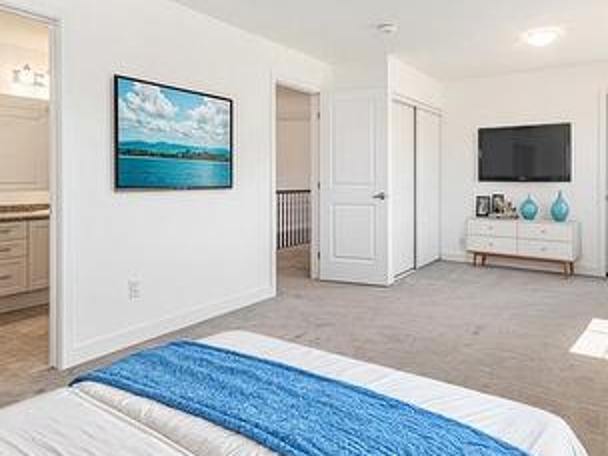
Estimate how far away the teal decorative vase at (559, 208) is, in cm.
573.0
